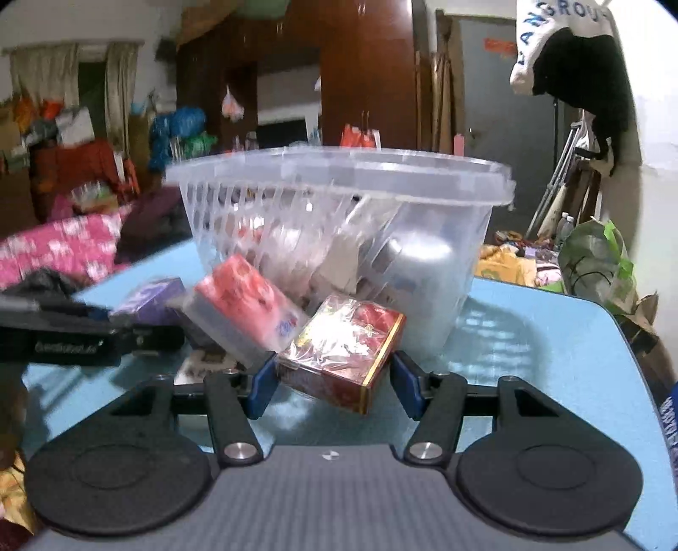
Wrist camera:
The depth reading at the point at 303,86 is 109 in.
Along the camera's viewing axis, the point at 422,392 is 4 in out.
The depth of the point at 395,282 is 7 in.
